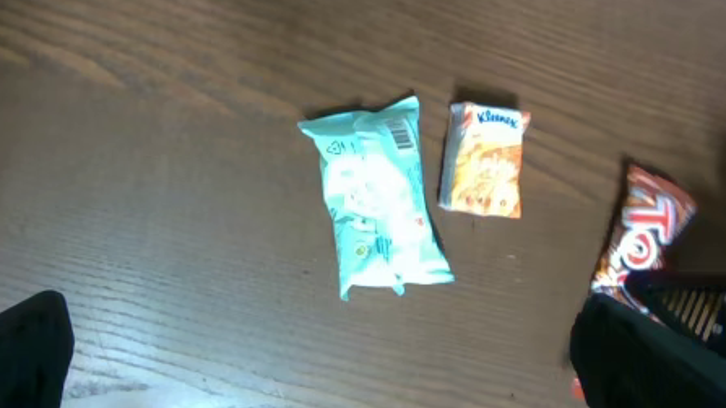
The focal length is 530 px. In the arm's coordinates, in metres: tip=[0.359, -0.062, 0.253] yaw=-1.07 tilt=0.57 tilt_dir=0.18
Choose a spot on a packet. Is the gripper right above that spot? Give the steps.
Packet: at (367, 142)
Going straight down, the gripper lands at: (238, 218)
Offset right in the image ≈ 0.077 m
Offset up in the image ≈ 0.050 m
Image right, in the arm's axes = (cos(yaw), sin(yaw)) = (cos(-1.07), sin(-1.07)) = (0.480, -0.877)
Image up, in the arm's axes = (-sin(yaw), cos(yaw)) = (0.877, 0.480)
Move = offset right × image right + offset up × image up = 0.077 × (0.480, -0.877) + 0.050 × (0.877, 0.480) = (0.081, -0.044) m
New position = tip + move = (0.359, -0.062) + (0.081, -0.044) = (0.440, -0.106) m
Length of the move = √(0.081² + (-0.044)²) = 0.092 m
Lined up (within 0.02 m)? 0.092 ≥ 0.02, so no
